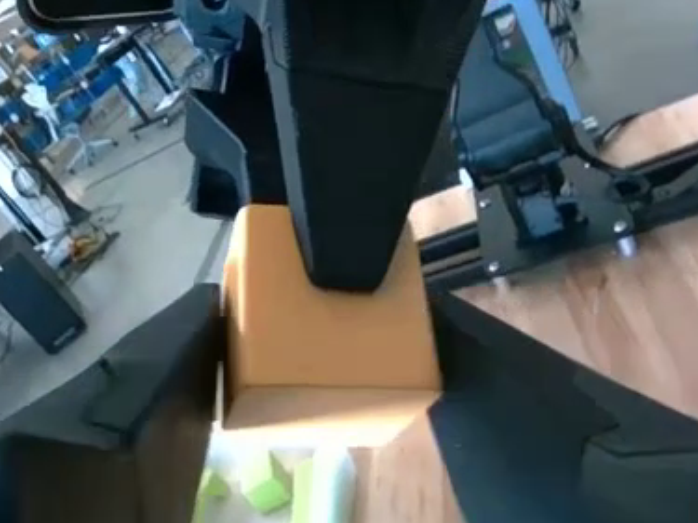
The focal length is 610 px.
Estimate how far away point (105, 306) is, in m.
3.490
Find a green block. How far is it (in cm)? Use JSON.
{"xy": [265, 484], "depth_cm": 47.2}
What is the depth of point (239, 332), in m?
0.091
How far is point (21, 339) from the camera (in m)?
3.819
